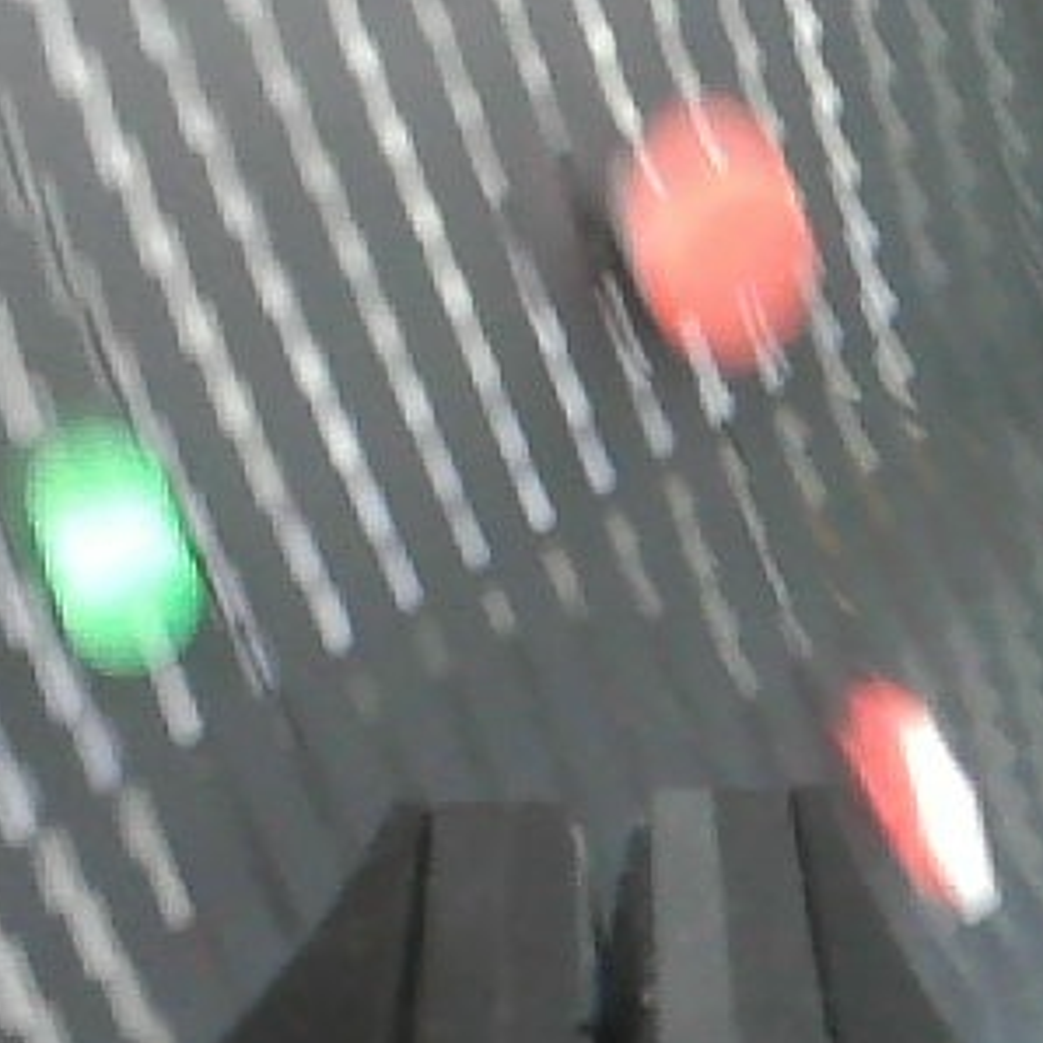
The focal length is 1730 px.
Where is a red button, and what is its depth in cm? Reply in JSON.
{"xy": [708, 201], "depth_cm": 32.7}
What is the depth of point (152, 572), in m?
0.295
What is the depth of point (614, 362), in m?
0.353
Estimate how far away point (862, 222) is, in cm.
38.1
